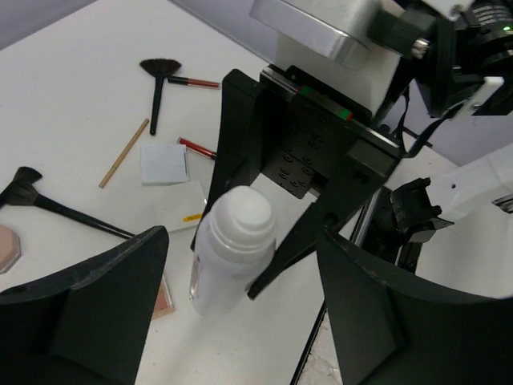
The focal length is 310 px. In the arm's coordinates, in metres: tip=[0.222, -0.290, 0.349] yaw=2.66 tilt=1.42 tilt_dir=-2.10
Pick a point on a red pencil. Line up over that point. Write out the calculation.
Red pencil: pixel (197, 147)
Spot straight below the gripper: (242, 233)
Offset right in the image ≈ -0.011 m
Offset up in the image ≈ 0.292 m
Image right, in the arm's axes = (cos(yaw), sin(yaw)) = (cos(2.66), sin(2.66)) = (-0.886, 0.463)
Image up, in the arm's axes = (-sin(yaw), cos(yaw)) = (-0.463, -0.886)
Move = offset right × image right + offset up × image up = -0.011 × (-0.886, 0.463) + 0.292 × (-0.463, -0.886) = (-0.125, -0.264) m
Target = tip + move = (0.222, -0.290) + (-0.125, -0.264) = (0.097, -0.554) m
Distance to move = √((-0.125)² + (-0.264)²) = 0.292 m
Already lined up (within 0.02 m)? 0.292 ≥ 0.02, so no
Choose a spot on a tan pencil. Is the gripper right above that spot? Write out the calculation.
Tan pencil: pixel (124, 152)
Spot straight below the gripper: (242, 233)
Offset right in the image ≈ -0.127 m
Offset up in the image ≈ 0.262 m
Image right, in the arm's axes = (cos(yaw), sin(yaw)) = (cos(2.66), sin(2.66)) = (-0.886, 0.463)
Image up, in the arm's axes = (-sin(yaw), cos(yaw)) = (-0.463, -0.886)
Move = offset right × image right + offset up × image up = -0.127 × (-0.886, 0.463) + 0.262 × (-0.463, -0.886) = (-0.009, -0.291) m
Target = tip + move = (0.222, -0.290) + (-0.009, -0.291) = (0.213, -0.581) m
Distance to move = √((-0.009)² + (-0.291)²) = 0.291 m
Lined up (within 0.02 m)? 0.291 ≥ 0.02, so no
